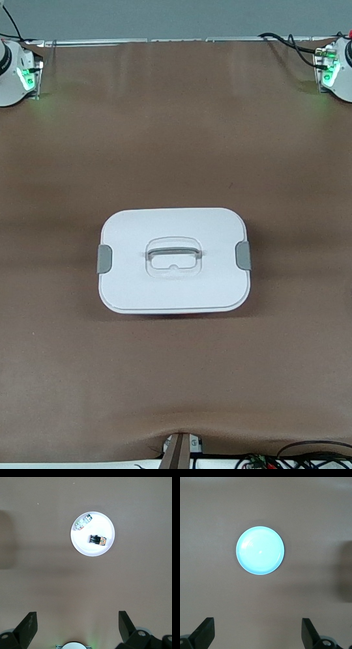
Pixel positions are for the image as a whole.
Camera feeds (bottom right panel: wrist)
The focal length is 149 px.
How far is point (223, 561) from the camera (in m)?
0.593
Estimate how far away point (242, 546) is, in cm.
57.9
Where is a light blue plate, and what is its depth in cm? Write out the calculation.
Location: (260, 550)
Endpoints: (236, 550), (284, 550)
Size in the image = 284 − 236 = 48 px
Actual size ≈ 18.8 cm
Depth = focal length × actual size / size in the image = 149 × 18.8 / 48 = 58.4 cm
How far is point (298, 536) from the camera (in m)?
0.584
